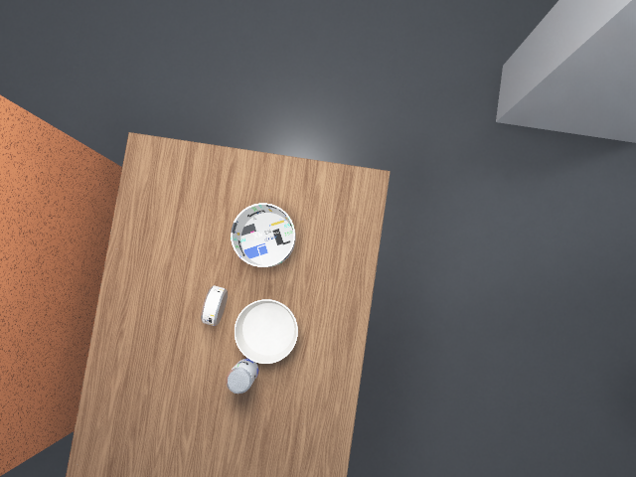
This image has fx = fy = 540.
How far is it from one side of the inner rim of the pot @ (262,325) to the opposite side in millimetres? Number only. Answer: 133
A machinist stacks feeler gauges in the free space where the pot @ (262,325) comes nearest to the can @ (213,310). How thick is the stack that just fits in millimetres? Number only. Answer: 40
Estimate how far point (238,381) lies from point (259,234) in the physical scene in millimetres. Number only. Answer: 338
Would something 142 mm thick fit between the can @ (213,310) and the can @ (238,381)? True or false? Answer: False
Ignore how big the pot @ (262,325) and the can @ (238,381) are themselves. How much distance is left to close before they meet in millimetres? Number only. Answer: 9
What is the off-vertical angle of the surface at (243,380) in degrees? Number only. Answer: 88
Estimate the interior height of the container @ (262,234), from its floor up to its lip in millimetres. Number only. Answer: 106
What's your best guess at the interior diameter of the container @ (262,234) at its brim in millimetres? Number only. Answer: 130
